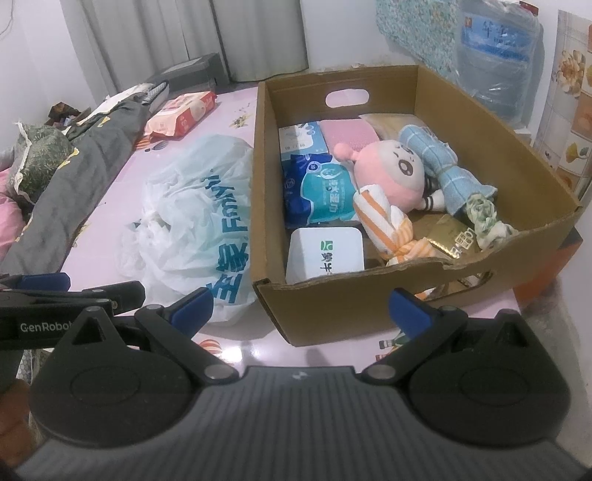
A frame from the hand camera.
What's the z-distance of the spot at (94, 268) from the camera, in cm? 33.4 centimetres
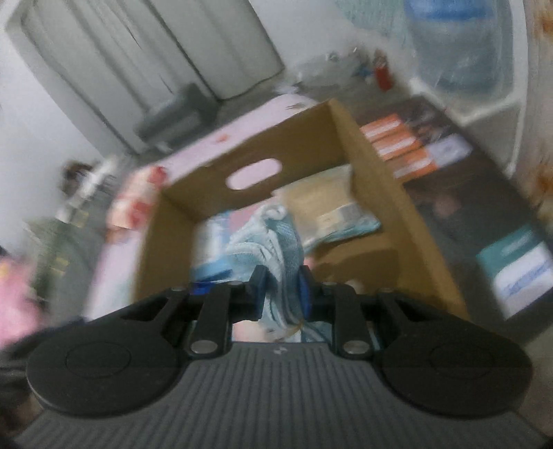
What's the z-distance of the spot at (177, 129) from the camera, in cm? 185.2 centimetres
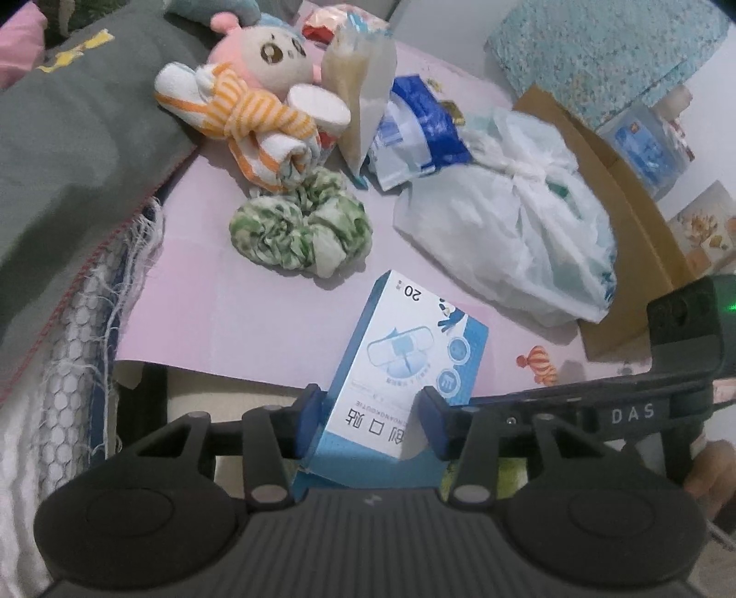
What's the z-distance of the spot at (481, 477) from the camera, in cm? 6.6 centimetres
